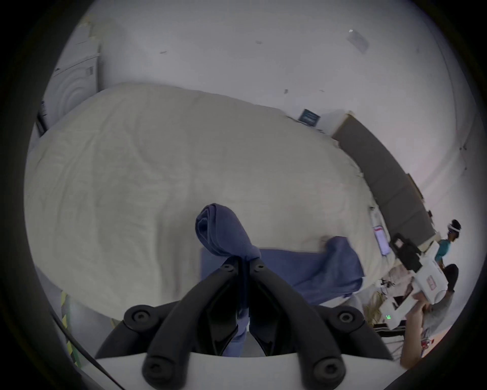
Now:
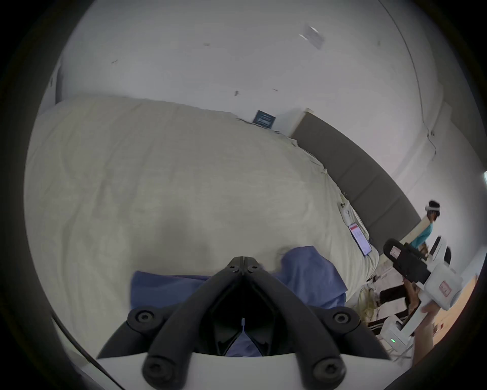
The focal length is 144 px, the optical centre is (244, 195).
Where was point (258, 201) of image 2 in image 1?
[309, 198]
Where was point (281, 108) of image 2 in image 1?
[326, 108]
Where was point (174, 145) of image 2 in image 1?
[243, 143]
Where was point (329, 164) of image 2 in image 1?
[365, 169]
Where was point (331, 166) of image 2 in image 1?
[367, 171]
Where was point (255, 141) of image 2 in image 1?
[304, 142]
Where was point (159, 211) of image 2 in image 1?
[244, 200]
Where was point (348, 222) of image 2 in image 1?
[374, 224]
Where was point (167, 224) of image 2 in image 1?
[250, 210]
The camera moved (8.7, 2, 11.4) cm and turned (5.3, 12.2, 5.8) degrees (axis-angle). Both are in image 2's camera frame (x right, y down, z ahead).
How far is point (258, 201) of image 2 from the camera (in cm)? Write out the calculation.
In image 1: (309, 198)
Lens distortion: too large to triangulate
Estimated depth ≈ 39.6 cm
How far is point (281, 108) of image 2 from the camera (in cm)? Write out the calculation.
In image 1: (326, 108)
Lens distortion: too large to triangulate
Estimated depth ≈ 105.4 cm
